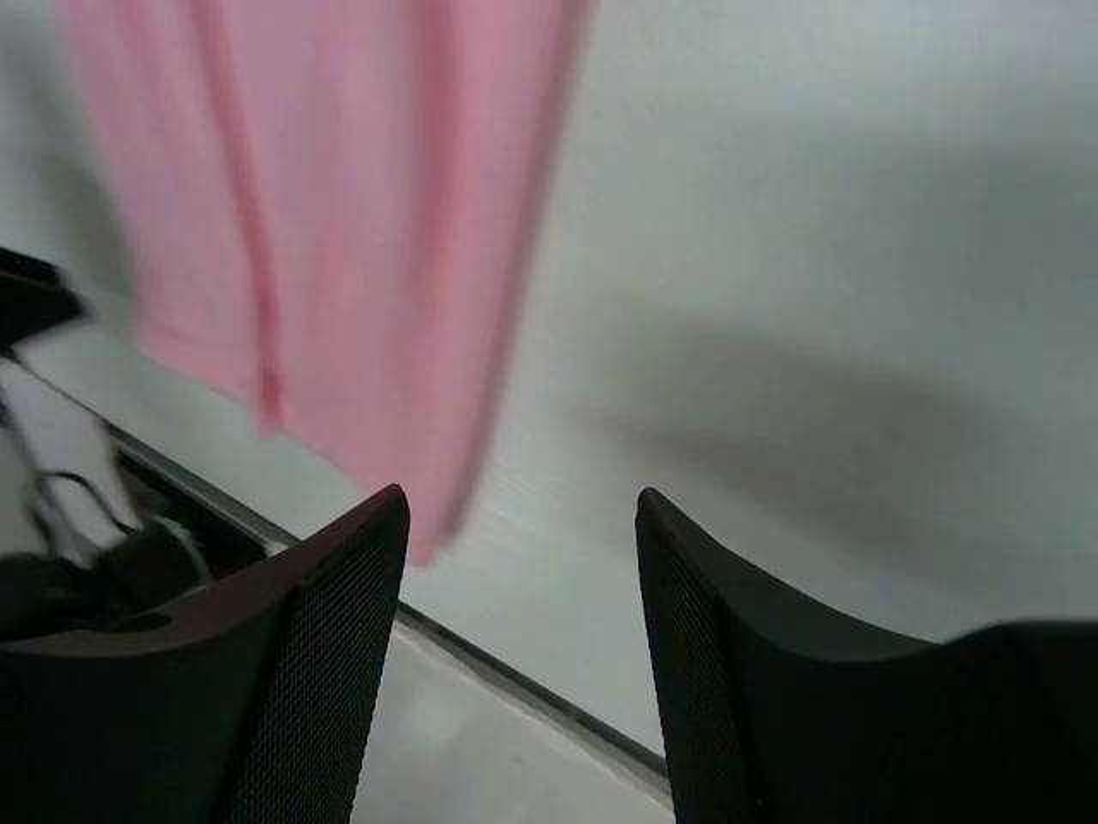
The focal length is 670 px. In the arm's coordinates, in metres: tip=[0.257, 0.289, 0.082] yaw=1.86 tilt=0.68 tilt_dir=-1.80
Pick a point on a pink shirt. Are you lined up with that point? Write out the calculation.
Pink shirt: at (426, 412)
Going straight down, the gripper lands at: (659, 379)
Offset right in the image ≈ -0.097 m
Offset up in the image ≈ -0.046 m
Image right, in the arm's axes = (cos(yaw), sin(yaw)) = (cos(1.86), sin(1.86)) = (-0.285, 0.958)
Image up, in the arm's axes = (-sin(yaw), cos(yaw)) = (-0.958, -0.285)
Move = offset right × image right + offset up × image up = -0.097 × (-0.285, 0.958) + (-0.046) × (-0.958, -0.285) = (0.072, -0.080) m
New position = tip + move = (0.257, 0.289) + (0.072, -0.080) = (0.329, 0.209) m
Distance to move = √(0.072² + (-0.080)²) = 0.108 m
Lined up (within 0.02 m)? 0.108 ≥ 0.02, so no
